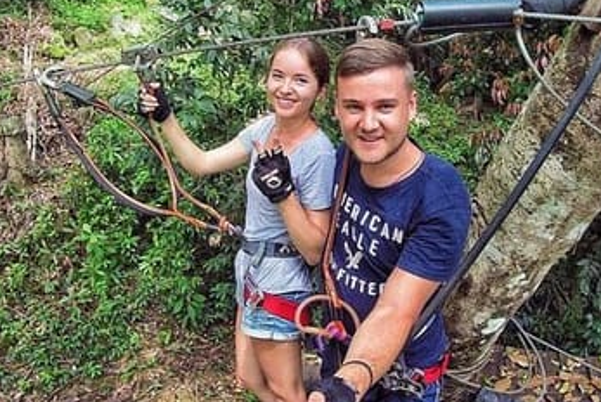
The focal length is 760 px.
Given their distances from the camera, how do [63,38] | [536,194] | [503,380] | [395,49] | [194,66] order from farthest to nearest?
1. [63,38]
2. [194,66]
3. [503,380]
4. [536,194]
5. [395,49]

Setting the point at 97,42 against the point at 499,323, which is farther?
the point at 97,42

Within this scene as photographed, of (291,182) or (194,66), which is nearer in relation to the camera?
(291,182)

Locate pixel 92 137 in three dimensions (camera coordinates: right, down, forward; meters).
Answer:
(-1.35, -0.42, 4.97)

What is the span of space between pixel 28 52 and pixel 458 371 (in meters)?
4.78

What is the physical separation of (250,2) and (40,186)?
2.45 metres

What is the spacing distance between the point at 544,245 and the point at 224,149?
3.44 feet

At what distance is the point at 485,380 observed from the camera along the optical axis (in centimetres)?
296

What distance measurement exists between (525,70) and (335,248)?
2.04 m

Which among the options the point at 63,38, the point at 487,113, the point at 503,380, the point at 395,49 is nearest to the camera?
the point at 395,49

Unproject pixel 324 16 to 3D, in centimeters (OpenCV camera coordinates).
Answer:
(11, -83, 334)

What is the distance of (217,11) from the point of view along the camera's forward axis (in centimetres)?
319

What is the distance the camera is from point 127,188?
4.49 metres

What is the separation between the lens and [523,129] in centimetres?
239

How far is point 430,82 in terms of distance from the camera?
4.55 m

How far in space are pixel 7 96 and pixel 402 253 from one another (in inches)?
194

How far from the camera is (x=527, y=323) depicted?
3.66 m

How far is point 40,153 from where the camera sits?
5300mm

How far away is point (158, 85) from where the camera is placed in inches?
86.3

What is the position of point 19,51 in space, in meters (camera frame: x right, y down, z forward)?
(-2.44, -1.31, 6.59)

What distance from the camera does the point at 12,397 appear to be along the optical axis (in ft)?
13.5

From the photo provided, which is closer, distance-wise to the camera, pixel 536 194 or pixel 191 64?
pixel 536 194

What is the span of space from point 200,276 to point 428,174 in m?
2.45
